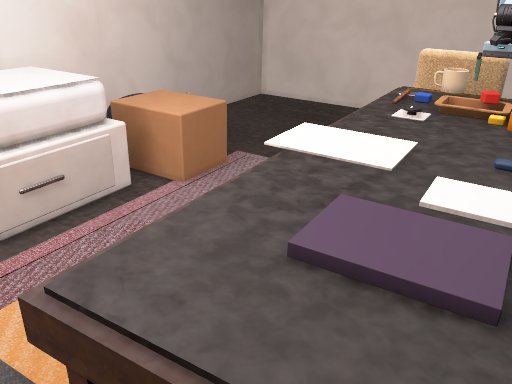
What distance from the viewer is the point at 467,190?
0.942 metres

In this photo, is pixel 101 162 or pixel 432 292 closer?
pixel 432 292

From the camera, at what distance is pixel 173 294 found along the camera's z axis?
616 millimetres

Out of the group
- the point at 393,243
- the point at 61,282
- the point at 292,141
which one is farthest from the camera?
the point at 292,141

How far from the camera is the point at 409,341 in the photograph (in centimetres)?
54.3

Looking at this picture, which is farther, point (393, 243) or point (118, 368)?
point (393, 243)

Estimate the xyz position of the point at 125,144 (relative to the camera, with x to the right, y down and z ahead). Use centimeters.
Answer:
(-79.5, -28.9, 275.5)

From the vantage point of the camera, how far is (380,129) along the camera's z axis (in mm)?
1397

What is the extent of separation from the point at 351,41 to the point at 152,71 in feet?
7.136

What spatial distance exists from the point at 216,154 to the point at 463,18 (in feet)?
9.118

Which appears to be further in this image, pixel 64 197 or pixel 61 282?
pixel 64 197

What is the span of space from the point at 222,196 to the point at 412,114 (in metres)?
0.919

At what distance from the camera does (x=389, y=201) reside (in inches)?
35.86

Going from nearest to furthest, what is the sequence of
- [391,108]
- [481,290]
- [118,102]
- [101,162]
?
1. [481,290]
2. [391,108]
3. [101,162]
4. [118,102]

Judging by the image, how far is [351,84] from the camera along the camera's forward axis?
4969 millimetres

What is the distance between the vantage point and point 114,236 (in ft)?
7.474

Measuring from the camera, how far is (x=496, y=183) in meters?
1.013

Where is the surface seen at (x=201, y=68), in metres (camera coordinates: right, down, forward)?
(-0.543, -1.231, 4.511)

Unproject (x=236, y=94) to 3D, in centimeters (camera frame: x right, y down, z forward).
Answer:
(-22.2, -111.0, 515.1)

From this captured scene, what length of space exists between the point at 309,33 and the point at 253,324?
4.896m

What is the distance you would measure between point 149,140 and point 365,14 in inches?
113.85

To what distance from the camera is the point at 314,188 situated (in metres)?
0.962

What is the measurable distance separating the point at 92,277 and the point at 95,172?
2.077m
